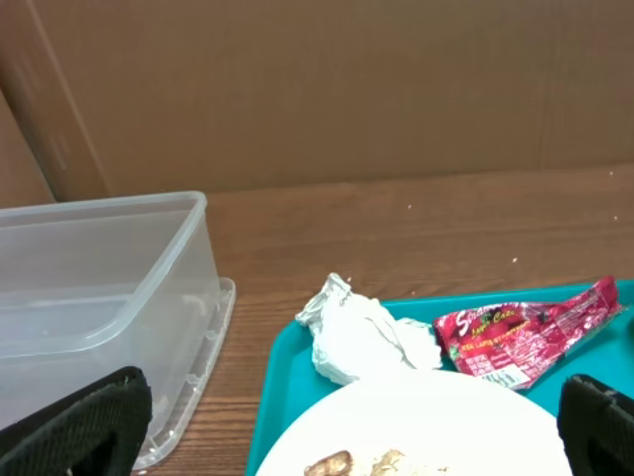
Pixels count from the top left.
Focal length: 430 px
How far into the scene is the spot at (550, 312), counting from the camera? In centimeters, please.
29.4 centimeters.
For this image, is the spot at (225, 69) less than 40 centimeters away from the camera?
No.
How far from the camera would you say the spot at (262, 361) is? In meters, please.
0.340 meters.
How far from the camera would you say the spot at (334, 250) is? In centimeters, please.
46.5 centimeters.
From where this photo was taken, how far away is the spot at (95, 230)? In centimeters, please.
40.4 centimeters.
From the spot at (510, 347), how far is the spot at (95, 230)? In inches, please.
14.3 inches.
